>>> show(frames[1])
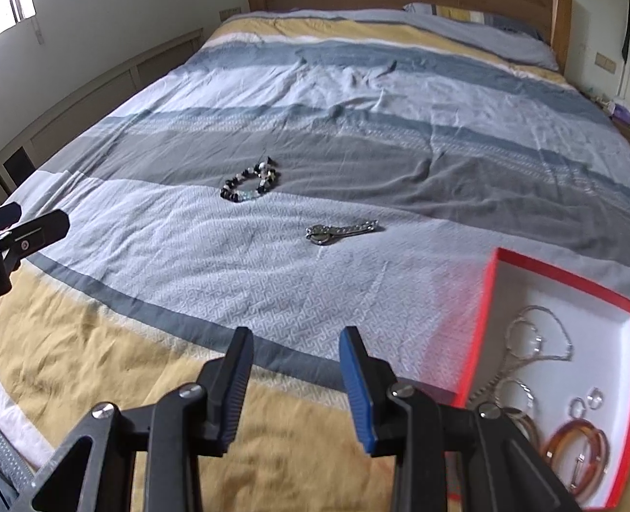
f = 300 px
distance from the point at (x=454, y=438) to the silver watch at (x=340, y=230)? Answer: ~26.1 centimeters
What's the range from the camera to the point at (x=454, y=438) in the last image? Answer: ~6.5 centimeters
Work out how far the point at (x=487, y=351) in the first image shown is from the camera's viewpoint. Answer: ~21.6 centimeters
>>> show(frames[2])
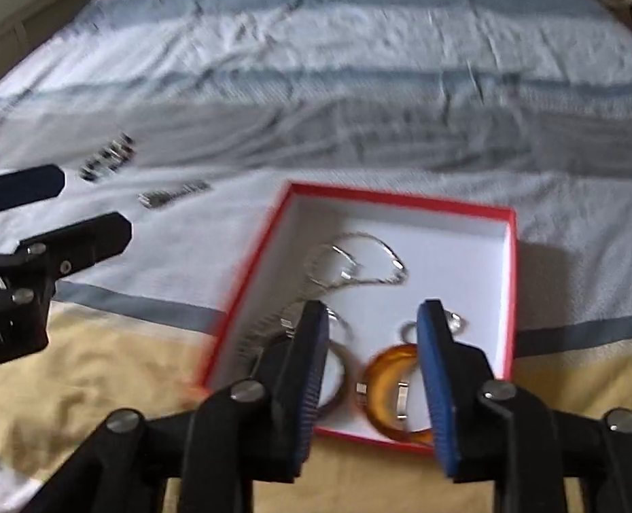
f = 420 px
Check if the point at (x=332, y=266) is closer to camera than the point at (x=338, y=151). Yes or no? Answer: Yes
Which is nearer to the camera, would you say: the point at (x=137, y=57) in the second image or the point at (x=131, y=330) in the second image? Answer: The point at (x=131, y=330) in the second image
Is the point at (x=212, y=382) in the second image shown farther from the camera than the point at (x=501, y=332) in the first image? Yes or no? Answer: Yes
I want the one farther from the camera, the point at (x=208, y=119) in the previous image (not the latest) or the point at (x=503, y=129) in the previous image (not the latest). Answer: The point at (x=208, y=119) in the previous image (not the latest)
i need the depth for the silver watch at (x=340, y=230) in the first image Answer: ~31.4 centimeters
